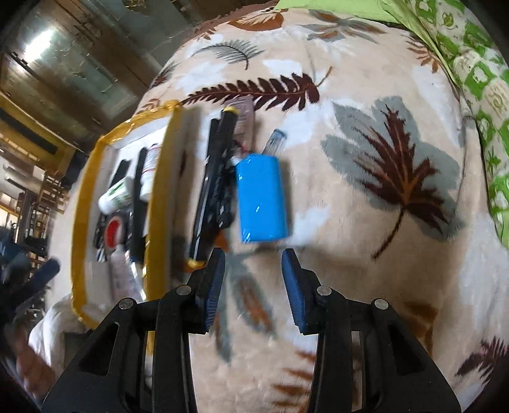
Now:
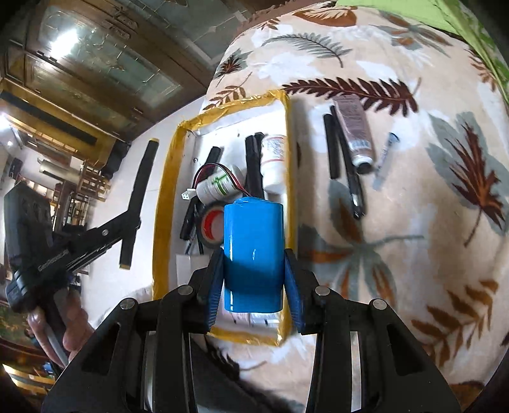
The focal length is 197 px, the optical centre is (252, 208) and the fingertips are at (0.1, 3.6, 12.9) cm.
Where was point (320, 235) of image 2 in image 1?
[191, 244]
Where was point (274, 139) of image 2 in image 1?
[155, 149]
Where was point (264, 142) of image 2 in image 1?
[148, 152]
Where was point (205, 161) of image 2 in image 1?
[115, 174]
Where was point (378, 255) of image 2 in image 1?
[247, 268]
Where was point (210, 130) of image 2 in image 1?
[125, 143]
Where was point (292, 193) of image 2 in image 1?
[162, 202]
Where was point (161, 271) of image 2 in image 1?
[79, 278]
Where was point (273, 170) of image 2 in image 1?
[147, 180]
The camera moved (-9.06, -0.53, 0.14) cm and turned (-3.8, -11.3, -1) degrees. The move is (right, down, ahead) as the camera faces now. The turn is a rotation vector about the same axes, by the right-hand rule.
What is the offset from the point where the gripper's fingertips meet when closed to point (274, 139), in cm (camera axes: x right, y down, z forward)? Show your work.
Match in image 1: (155, 149)
Lens distortion: too large to triangulate
Estimated depth ≈ 20.2 cm
Right of the camera ≈ 2.3 cm
Down from the camera ≈ -7.3 cm
From the fingertips = (right, down, depth) - fingertips = (2.3, -7.3, 20.2) - (0.1, 3.6, 12.9) = (2.2, -10.9, 7.3) cm
Between the fingers? no
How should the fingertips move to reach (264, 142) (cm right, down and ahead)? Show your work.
Match in image 1: (148, 152)
Lens distortion: too large to triangulate
Estimated depth ≈ 20.9 cm
Right of the camera ≈ 1.3 cm
Down from the camera ≈ -7.3 cm
From the fingertips = (right, down, depth) - fingertips = (1.3, -7.3, 20.9) - (0.1, 3.6, 12.9) = (1.2, -10.9, 8.0) cm
Between the fingers? no
